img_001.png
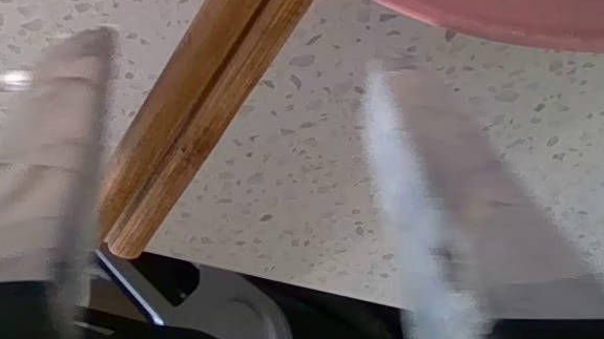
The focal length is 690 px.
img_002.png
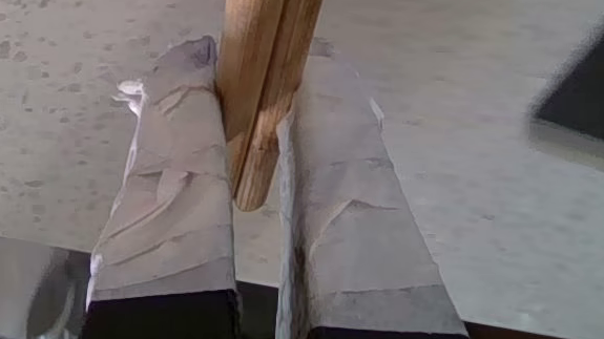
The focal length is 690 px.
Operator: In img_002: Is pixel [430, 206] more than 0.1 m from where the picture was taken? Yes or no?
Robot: yes
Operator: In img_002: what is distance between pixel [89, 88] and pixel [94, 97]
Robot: 0.004 m
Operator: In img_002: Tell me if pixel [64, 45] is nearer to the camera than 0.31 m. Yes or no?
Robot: yes
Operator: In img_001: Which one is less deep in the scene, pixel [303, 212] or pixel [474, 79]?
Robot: pixel [474, 79]
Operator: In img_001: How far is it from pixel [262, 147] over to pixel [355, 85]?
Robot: 0.032 m
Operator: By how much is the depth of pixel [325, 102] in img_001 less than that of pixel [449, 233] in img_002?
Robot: 0.125 m
